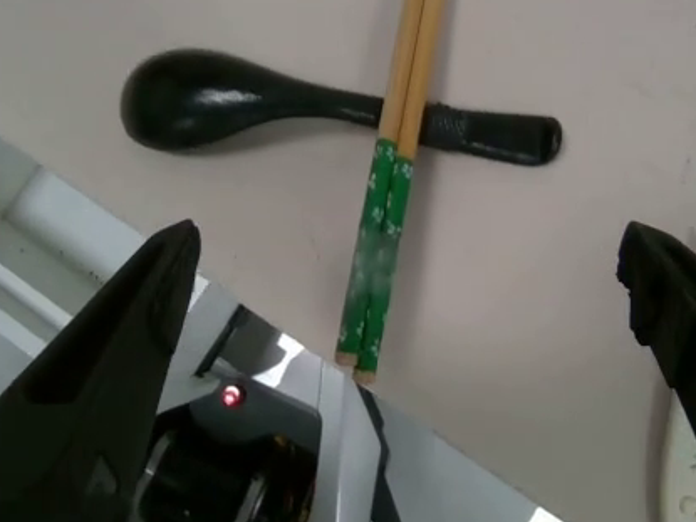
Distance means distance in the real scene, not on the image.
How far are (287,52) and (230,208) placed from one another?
65 millimetres

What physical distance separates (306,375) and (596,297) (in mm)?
582

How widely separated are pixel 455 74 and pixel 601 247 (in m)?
0.085

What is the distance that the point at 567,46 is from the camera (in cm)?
20.3

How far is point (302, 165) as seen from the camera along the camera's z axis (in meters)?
0.206

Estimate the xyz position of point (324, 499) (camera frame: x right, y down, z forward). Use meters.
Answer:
(-0.031, 0.311, 0.712)

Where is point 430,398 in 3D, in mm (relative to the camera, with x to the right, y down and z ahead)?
(29, 49, 192)

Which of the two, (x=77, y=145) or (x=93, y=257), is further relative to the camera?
(x=93, y=257)

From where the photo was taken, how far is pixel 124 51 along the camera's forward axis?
21.8 centimetres

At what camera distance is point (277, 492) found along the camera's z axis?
0.783 m

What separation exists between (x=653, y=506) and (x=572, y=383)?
1.91 inches

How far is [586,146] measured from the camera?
198 millimetres

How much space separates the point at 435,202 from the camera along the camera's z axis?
20.0 cm

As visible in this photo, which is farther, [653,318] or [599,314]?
[599,314]

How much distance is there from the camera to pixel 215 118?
0.620ft

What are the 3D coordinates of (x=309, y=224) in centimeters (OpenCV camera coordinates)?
(-1.5, -1.4, 20.3)

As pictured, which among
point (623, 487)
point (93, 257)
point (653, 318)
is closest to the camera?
point (653, 318)

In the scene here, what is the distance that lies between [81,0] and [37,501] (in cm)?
22.0

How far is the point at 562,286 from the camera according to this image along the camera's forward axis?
0.632 feet

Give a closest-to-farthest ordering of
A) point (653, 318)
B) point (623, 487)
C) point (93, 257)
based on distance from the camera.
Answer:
point (653, 318) → point (623, 487) → point (93, 257)

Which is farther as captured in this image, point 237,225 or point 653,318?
point 237,225

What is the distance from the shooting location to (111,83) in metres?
0.217

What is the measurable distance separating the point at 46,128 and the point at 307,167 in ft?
0.347
